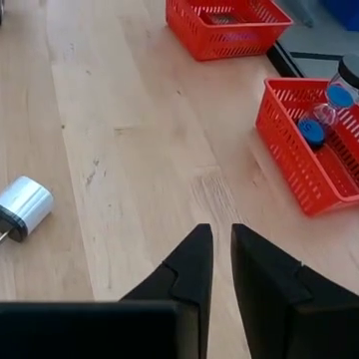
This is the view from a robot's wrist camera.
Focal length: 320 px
remaining stroke from the gripper tips to the white plug at (16, 213): 10cm
sideways move to the white plug at (16, 213): left 13cm
